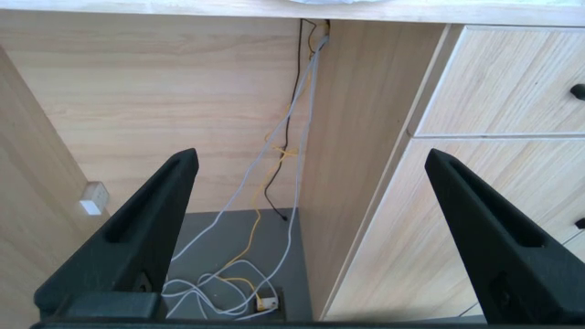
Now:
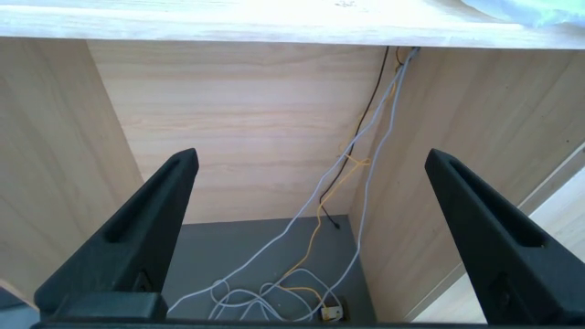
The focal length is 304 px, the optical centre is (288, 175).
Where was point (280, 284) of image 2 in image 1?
[218, 275]
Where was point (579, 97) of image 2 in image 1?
[403, 76]
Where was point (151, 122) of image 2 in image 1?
[77, 111]
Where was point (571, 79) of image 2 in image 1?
[400, 58]
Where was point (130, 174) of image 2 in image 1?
[59, 163]
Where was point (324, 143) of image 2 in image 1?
[258, 134]
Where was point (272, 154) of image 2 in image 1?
[207, 145]
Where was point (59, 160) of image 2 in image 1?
out of view
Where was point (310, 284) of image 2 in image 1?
[247, 275]
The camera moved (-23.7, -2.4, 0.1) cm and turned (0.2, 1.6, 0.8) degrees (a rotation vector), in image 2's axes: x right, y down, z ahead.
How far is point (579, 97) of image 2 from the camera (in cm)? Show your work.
Same point in image 1: (403, 76)
Lens distortion: small
With the camera's turn undone = (403, 76) rotated by (-0.2, -1.6, -0.8) degrees = (392, 77)
Disparity in x = 392 - 579 = -187 px
Pixels from centre = 392 - 288 = 104 px
Depth = (focal length * move right - pixels from centre * move ahead) / disparity = (304 * (-23.7) - 104 * 0.1) / (-187) = (-7204.8 - 10.4) / (-187) = -7215.2 / (-187) = 38.6 cm
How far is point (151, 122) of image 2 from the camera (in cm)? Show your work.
Same point in image 1: (77, 111)
Lens distortion: small
With the camera's turn undone = (77, 111) rotated by (-0.2, -1.6, -0.8) degrees = (63, 114)
Disparity in x = 63 - 151 = -88 px
Pixels from centre = 63 - 288 = -225 px
Depth = (focal length * move right - pixels from centre * move ahead) / disparity = (304 * (-23.7) - (-225) * 0.1) / (-88) = (-7204.8 - (-22.5)) / (-88) = -7182.3 / (-88) = 81.6 cm
